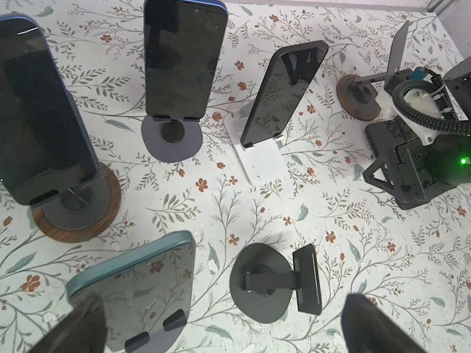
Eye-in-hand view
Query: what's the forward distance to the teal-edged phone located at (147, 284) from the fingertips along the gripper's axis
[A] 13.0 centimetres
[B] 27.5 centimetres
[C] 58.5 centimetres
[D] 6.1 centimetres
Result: D
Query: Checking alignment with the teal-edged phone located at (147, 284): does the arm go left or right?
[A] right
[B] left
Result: B
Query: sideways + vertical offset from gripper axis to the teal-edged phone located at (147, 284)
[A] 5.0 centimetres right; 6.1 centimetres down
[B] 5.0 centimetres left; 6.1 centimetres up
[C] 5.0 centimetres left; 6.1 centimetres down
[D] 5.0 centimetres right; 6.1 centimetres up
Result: C
